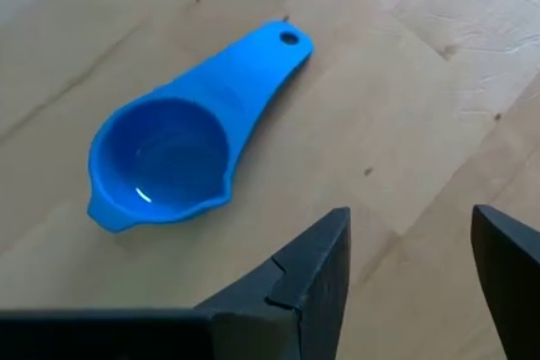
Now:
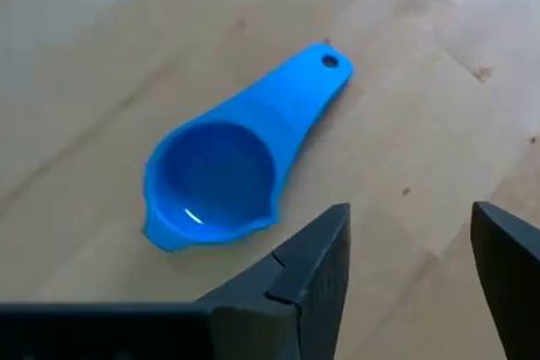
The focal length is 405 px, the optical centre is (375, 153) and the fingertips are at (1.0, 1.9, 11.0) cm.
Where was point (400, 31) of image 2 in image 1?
[360, 9]
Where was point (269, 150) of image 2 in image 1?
[222, 127]
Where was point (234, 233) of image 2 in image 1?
[185, 212]
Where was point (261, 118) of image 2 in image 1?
[214, 95]
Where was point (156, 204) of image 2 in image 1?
[101, 185]
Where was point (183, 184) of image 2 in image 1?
[130, 164]
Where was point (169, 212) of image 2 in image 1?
[115, 192]
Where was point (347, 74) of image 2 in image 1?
[307, 51]
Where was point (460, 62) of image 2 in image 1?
[425, 40]
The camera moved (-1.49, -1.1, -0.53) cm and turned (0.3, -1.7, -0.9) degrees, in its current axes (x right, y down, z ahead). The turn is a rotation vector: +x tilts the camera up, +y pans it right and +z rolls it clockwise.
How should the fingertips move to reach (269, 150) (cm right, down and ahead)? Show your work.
In image 1: (222, 127)
Lens distortion: small
Corrected for the turn = (222, 127) rotated by (-0.3, 1.7, 0.9) degrees = (236, 127)
Disparity in x = 236 − 269 = -33 px
Pixels from centre = 236 − 375 = -139 px
Depth = (focal length × move right − pixels from centre × move ahead) / disparity = (405 × (-1.49) − (-139) × (-0.53)) / (-33) = (-603.45 − 73.67) / (-33) = -677.12 / (-33) = 20.5 cm
Right of the camera = (x − centre x) × depth / focal length = (269 − 375) × 20.5 / 405 = -5.4 cm
Down from the camera = (y − centre y) × depth / focal length = (150 − 153) × 20.5 / 405 = -0.2 cm
Offset = (right, down, depth) − fingertips = (-5.4, -0.2, 20.5) − (1.0, 1.9, 11.0) = (-6.4, -2.1, 9.5) cm
Would closing now pinch that exact spot? no
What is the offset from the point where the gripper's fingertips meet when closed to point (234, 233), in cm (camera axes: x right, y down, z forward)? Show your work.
In image 1: (185, 212)
Lens distortion: small
Corrected for the turn = (185, 212) rotated by (-0.3, 1.7, 0.9) degrees = (198, 211)
Disparity in x = 198 − 234 = -36 px
Pixels from centre = 198 − 375 = -177 px
Depth = (focal length × move right − pixels from centre × move ahead) / disparity = (405 × (-1.49) − (-177) × (-0.53)) / (-36) = (-603.45 − 93.81) / (-36) = -697.26 / (-36) = 19.4 cm
Right of the camera = (x − centre x) × depth / focal length = (234 − 375) × 19.4 / 405 = -6.8 cm
Down from the camera = (y − centre y) × depth / focal length = (233 − 153) × 19.4 / 405 = 3.8 cm
Offset = (right, down, depth) − fingertips = (-6.8, 3.8, 19.4) − (1.0, 1.9, 11.0) = (-7.8, 1.9, 8.4) cm
Would closing now pinch that exact spot? no
